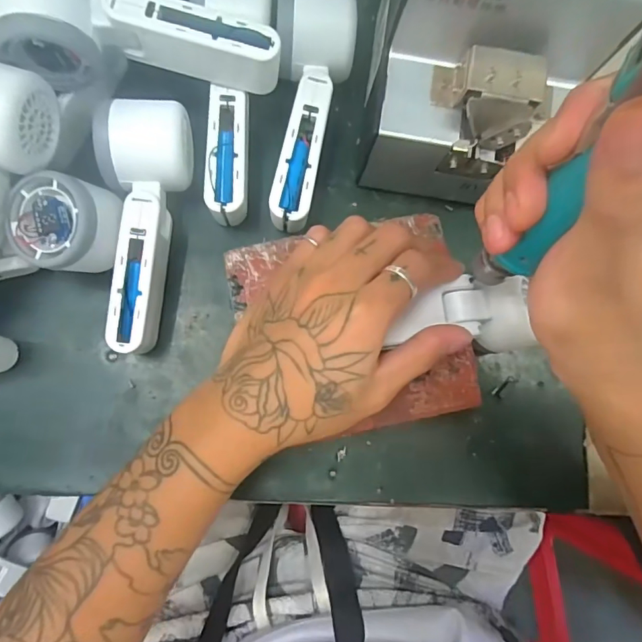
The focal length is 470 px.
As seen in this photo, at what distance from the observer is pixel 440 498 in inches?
13.01

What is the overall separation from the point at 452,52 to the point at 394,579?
44.2 centimetres

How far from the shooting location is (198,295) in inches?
13.25

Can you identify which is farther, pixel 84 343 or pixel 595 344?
pixel 84 343

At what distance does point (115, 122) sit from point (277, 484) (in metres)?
0.254

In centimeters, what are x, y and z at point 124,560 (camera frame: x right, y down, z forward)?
(-9.9, 12.0, 23.4)

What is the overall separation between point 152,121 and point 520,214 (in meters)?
0.220

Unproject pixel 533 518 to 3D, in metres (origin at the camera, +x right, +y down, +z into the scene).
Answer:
(0.218, 0.203, 0.492)

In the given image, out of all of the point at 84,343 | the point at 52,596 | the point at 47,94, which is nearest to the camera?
the point at 52,596

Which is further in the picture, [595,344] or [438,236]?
[438,236]

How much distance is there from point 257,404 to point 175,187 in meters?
0.168

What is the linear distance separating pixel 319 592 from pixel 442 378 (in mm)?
248

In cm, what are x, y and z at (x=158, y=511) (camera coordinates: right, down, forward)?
(-8.1, 9.5, 23.4)

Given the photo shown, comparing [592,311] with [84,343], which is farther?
[84,343]

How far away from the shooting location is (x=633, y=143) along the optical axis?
13.4 cm

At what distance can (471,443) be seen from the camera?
33.8cm

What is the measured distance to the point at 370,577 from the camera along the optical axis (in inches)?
17.83

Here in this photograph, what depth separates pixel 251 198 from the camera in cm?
34.9

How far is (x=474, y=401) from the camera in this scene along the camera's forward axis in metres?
0.302

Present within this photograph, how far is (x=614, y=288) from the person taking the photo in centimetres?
17.2

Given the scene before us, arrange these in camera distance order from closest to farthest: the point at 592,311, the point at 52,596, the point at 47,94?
1. the point at 592,311
2. the point at 52,596
3. the point at 47,94

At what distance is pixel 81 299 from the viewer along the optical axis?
12.43 inches

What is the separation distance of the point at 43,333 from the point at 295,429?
200 mm
